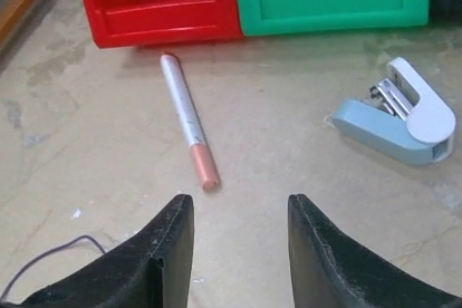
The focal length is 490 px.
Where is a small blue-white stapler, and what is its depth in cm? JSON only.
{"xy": [404, 128], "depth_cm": 27.3}
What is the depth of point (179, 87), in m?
0.356
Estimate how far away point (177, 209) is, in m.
0.127
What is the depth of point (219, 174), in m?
0.323
